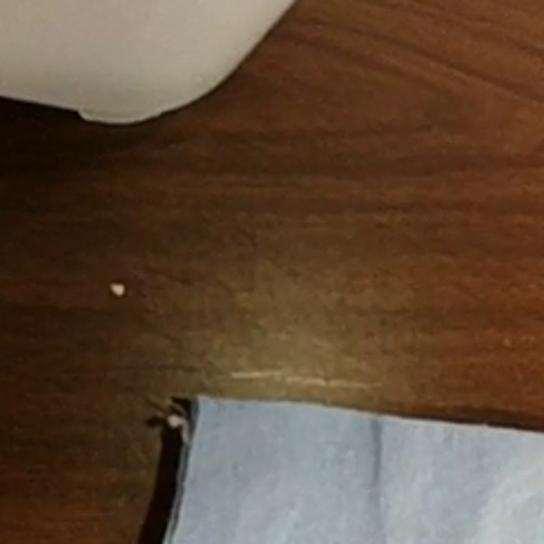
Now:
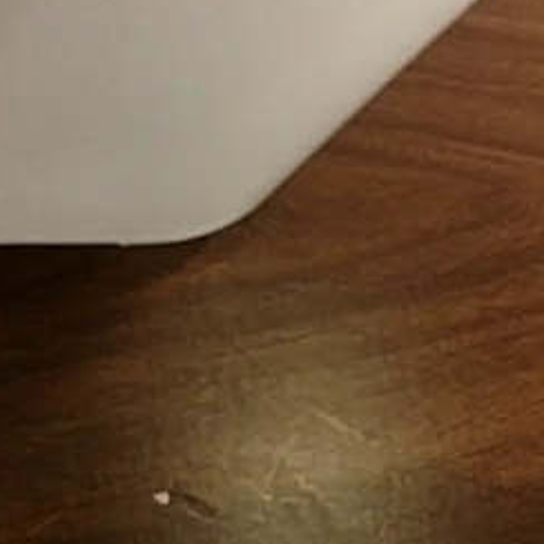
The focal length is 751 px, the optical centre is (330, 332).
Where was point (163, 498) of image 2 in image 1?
[118, 289]
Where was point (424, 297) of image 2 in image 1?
[368, 175]
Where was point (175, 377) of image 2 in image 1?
[147, 196]
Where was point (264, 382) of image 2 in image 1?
[218, 213]
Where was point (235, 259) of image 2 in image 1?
[215, 114]
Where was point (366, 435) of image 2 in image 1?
[295, 274]
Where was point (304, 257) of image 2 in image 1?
[272, 123]
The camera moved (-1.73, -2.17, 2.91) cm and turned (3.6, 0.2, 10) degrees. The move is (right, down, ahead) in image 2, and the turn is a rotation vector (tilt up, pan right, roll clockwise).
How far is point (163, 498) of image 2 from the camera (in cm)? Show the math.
Same point in image 1: (118, 289)
Lens distortion: too large to triangulate
Estimated depth ≈ 13.4 cm
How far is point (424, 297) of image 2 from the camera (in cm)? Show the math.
Same point in image 1: (368, 175)
Lens distortion: small
Without the rotation = (368, 175) rotated by (-3.6, -0.2, -10) degrees = (342, 220)
Parallax in x = 342 - 424 = -82 px
Pixels from centre = 342 - 330 = 12 px
Depth = (focal length × move right - pixels from centre × move ahead) / parallax = (751 × (-1.73) - 12 × 2.91) / (-82) = (-1299.23 - 34.92) / (-82) = -1334.15 / (-82) = 16.3 cm
